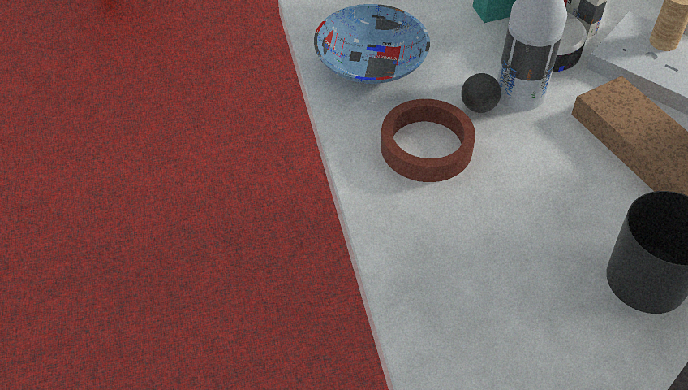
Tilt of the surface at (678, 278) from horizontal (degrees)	88 degrees
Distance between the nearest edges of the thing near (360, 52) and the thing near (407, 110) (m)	0.031 m
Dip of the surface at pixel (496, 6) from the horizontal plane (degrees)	90 degrees
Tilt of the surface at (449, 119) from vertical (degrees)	0 degrees
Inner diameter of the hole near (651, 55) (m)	0.014 m
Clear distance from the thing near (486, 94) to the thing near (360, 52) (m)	0.052 m
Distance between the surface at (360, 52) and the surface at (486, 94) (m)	0.169 m
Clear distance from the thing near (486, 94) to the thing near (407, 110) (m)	0.016 m
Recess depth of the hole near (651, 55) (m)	0.003 m
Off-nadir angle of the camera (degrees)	39 degrees
